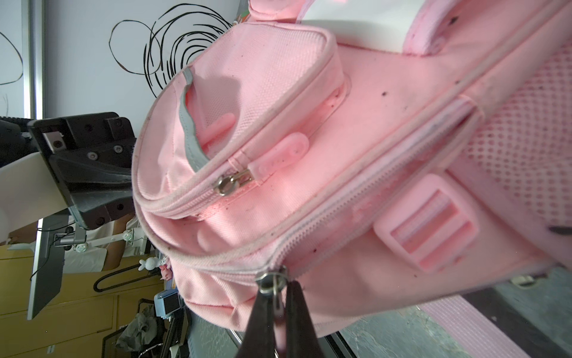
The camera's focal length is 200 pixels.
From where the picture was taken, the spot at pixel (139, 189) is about 13.5 centimetres away.
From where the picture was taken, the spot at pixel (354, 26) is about 9.9 centimetres away.
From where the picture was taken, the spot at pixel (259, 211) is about 9.8 centimetres away.
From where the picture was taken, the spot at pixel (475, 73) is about 6.7 centimetres away.
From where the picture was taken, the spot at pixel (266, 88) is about 11.4 centimetres away.
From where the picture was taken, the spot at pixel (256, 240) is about 9.0 centimetres away.
